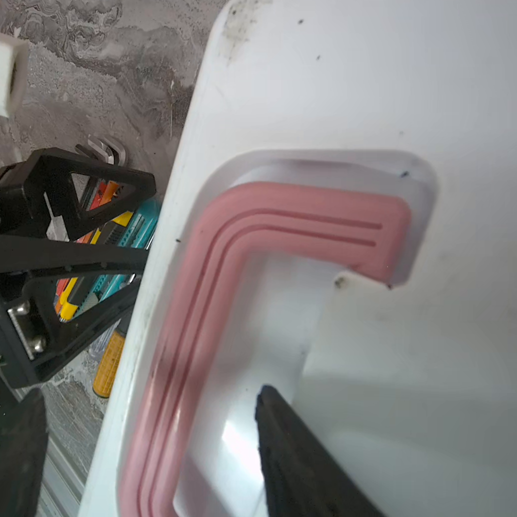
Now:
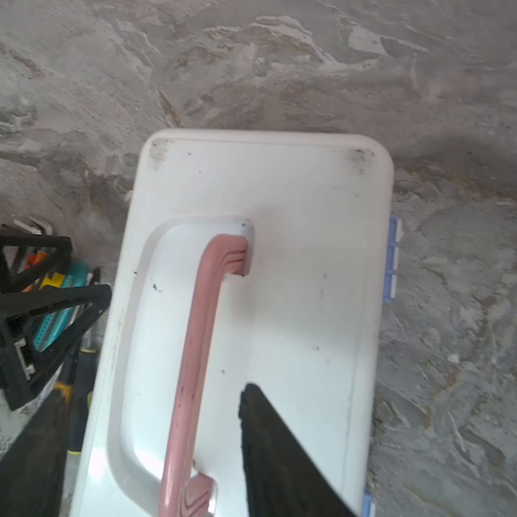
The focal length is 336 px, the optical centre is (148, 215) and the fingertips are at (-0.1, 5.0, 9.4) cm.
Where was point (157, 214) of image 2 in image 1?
[225, 144]
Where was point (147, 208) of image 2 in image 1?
[209, 131]
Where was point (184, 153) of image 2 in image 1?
[290, 21]
